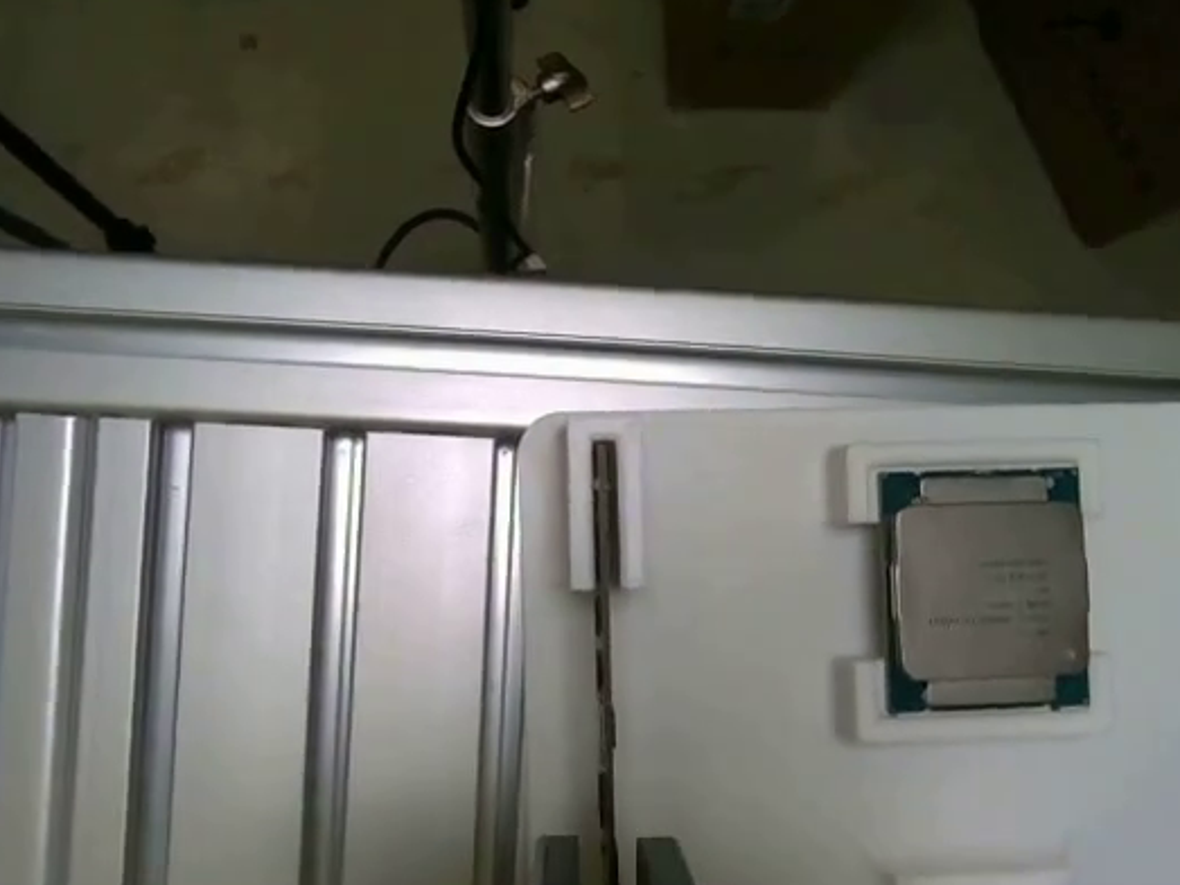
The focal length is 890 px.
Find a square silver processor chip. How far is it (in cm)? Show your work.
Location: (989, 576)
Edges: (986, 503), (993, 702)
Span in the image = √((993 - 986)² + (702 - 503)²) = 199 px
Physical span ≈ 4.3 cm
Distance = focal length × physical span / span in the image = 890 × 4.3 / 199 = 19.2 cm
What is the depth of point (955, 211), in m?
1.11
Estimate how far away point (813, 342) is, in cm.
21.3
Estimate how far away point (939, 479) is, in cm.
19.2
